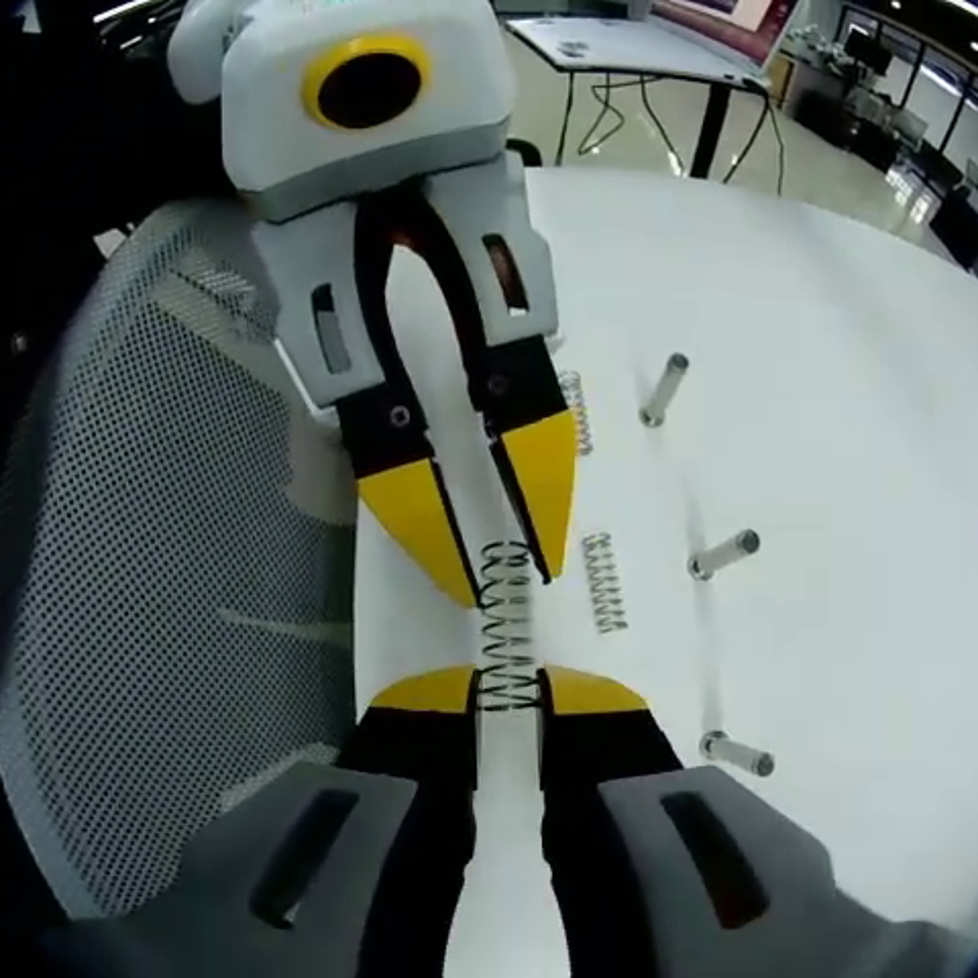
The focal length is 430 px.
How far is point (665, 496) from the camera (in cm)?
23.6
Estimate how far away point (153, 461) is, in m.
0.155
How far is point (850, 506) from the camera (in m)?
0.224
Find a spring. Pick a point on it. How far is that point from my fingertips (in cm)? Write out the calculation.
Where the fingertips would meet: pixel (505, 682), depth ≈ 12.5 cm
Spring: pixel (602, 565), depth ≈ 22.3 cm
Forward = object depth − fingertip depth = 22.3 − 12.5 = 9.8 cm
Right of the fingertips ≈ 5.4 cm
Down from the fingertips ≈ -1.9 cm
Distance = √(forward² + right² + down²) = √(9.8² + 5.4² + (-1.9)²) = 11.3 cm
